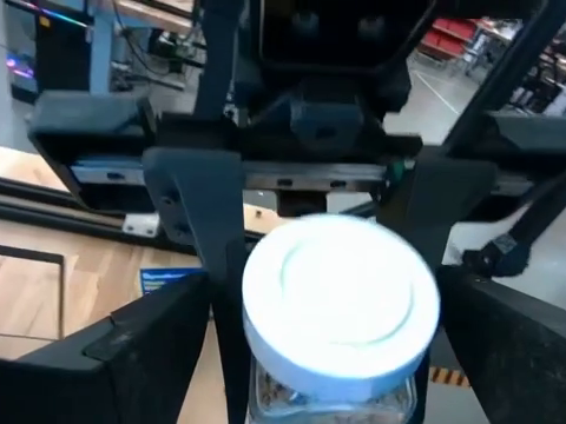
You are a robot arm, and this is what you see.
### For this photo, is the spot at (193,333) or the spot at (113,348) closer to the camera?
spot at (113,348)

### Compare the depth of the spot at (282,326) and the spot at (1,75). Which is farther?
spot at (1,75)

### How far does the spot at (381,358) sit from the spot at (193,333)? Measure in cm. Digits only.
4.3

### Can you see whether the spot at (66,280) or the spot at (507,363) is farther from the camera?
spot at (66,280)

### the depth at the spot at (381,358)? Measure in cm. Digits only.
7.7

